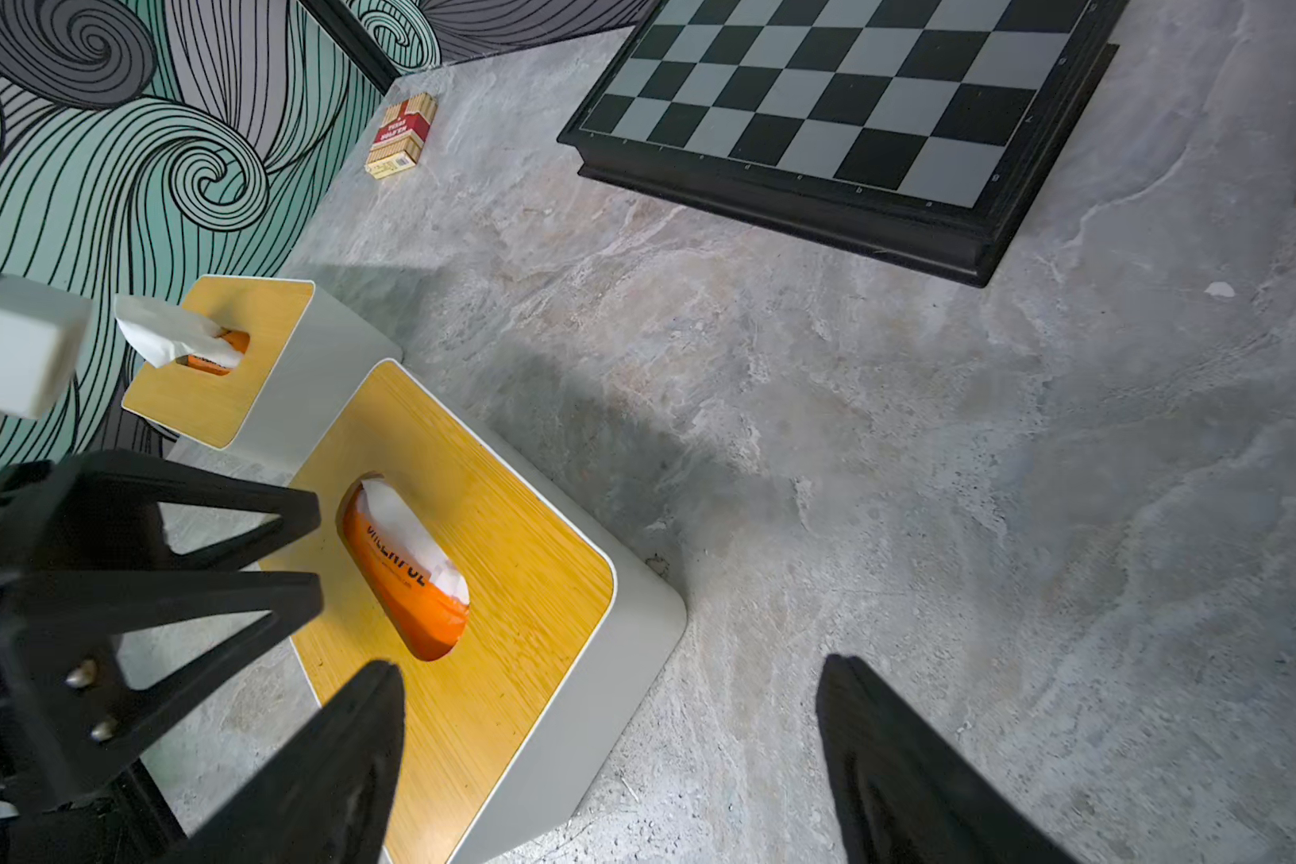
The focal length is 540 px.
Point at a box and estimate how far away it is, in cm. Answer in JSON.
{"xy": [406, 121], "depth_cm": 62.6}
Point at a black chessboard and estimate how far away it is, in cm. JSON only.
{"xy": [861, 117], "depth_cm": 30.0}
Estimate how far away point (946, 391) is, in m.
0.26
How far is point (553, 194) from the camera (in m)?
0.45
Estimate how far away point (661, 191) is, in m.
0.38
